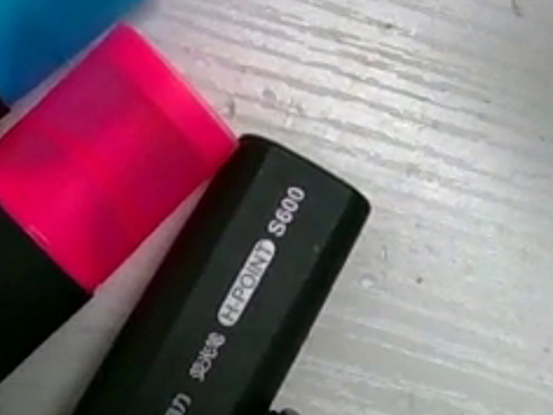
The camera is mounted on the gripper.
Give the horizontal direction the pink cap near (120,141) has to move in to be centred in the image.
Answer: right
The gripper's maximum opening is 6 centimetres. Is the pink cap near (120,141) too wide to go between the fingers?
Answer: no
